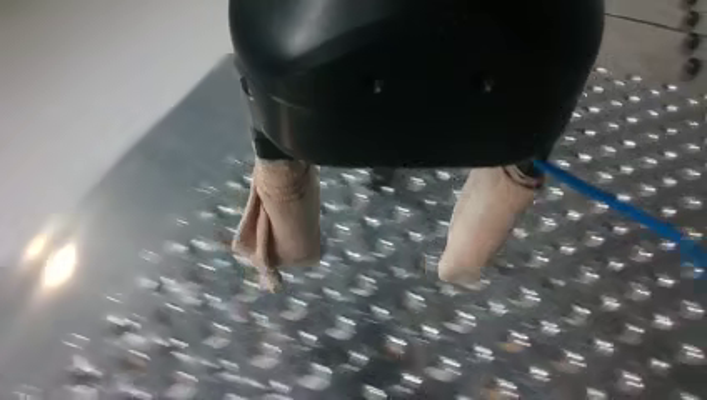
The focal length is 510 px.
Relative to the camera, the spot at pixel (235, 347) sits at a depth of 18.1 centimetres.
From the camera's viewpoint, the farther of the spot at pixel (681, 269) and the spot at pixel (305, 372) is the spot at pixel (681, 269).
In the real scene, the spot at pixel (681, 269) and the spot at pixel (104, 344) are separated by 22.6 centimetres, point to point.
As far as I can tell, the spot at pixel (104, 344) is 18.0 centimetres from the camera.
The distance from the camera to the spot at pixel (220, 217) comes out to 21.9 centimetres.
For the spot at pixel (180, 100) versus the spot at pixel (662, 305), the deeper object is the spot at pixel (180, 100).
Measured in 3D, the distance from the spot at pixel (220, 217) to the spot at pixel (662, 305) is 18.3 centimetres.
